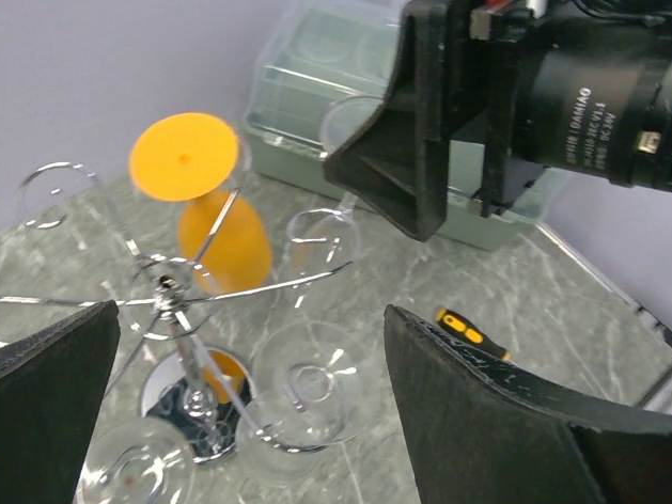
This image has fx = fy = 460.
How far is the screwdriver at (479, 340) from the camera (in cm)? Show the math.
Actual span ≈ 10.6 cm
Opposite edges: (438, 313), (508, 359)
Span in the image = √((508 - 438)² + (359 - 313)²) = 84 px
Depth = focal length · actual span / span in the image = 460 · 10.6 / 84 = 58.0 cm
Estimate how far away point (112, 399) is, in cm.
56.2
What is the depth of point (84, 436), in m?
0.125
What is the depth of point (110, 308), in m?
0.146
